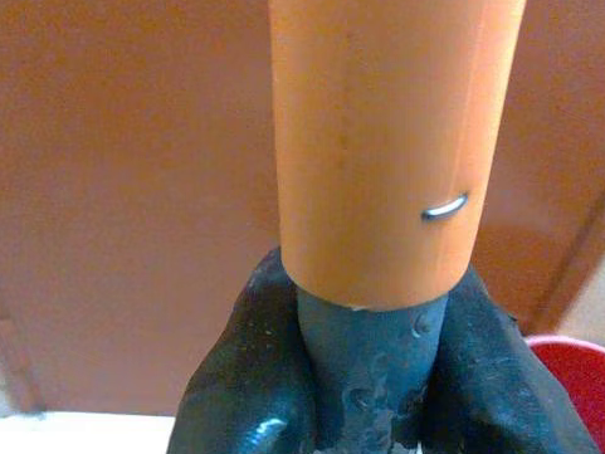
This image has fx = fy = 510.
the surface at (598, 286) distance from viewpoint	30 in.
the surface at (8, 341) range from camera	30 in.
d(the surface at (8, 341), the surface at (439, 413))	34 in.
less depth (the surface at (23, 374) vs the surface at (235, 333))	The surface at (235, 333).
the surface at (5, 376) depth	32 in.
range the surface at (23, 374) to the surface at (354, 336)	36 in.
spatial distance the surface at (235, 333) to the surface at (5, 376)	36 in.
